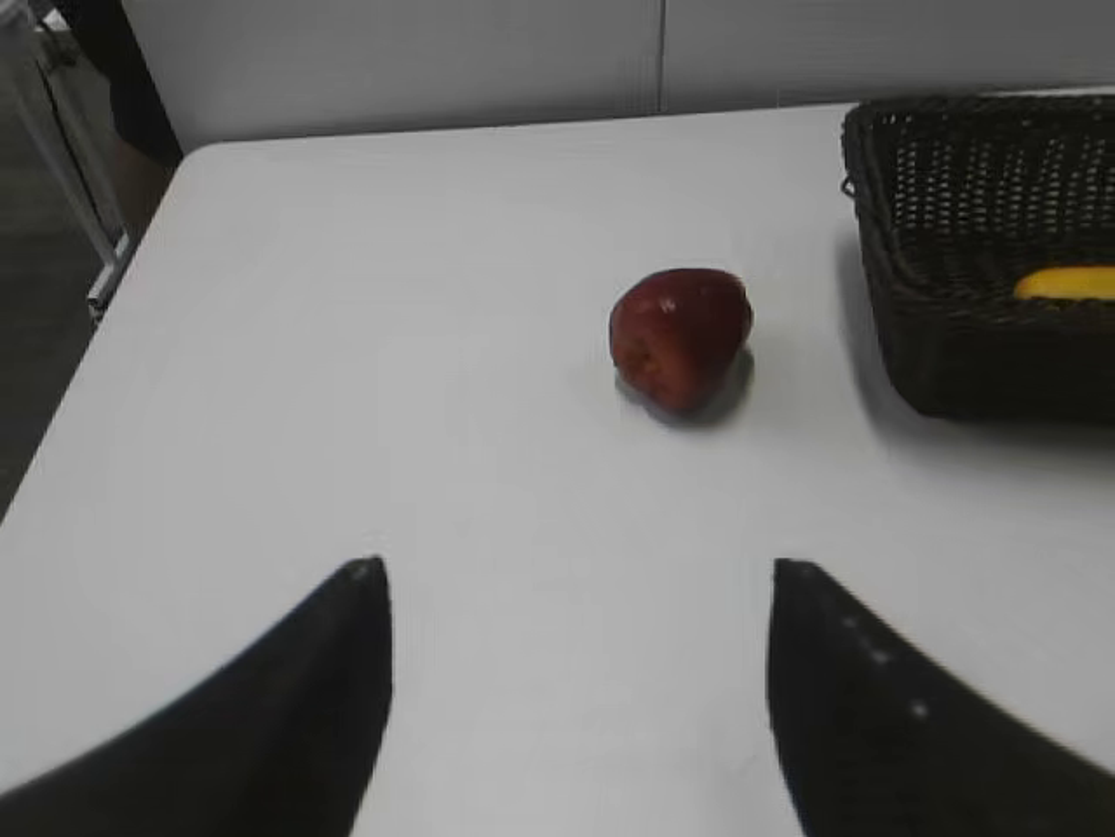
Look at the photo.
How far should the jaws open to grab the dark red apple? A rough figure will do.
0.07 m.
How far off is the dark red apple from whoever took this picture? A rough figure will do.
0.43 m.
What's the depth to the basket? A rough figure will do.
0.41 m.
Tell me how far it is between the basket seen at (976, 349) and the dark red apple seen at (680, 337). A rough figure will do.
0.14 m.
